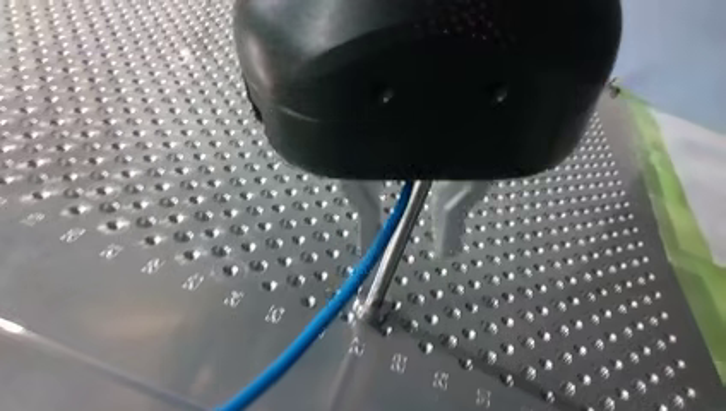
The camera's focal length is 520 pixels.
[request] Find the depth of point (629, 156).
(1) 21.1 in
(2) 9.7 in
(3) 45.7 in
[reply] 1
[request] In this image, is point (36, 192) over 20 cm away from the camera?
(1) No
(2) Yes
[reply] 2
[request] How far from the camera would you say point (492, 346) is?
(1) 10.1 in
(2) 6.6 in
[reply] 1
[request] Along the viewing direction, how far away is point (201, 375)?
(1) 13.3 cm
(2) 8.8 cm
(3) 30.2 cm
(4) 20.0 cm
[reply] 4
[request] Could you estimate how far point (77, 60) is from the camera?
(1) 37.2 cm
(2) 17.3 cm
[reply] 1
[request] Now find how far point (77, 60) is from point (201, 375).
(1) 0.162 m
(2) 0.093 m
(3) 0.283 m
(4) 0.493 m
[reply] 3
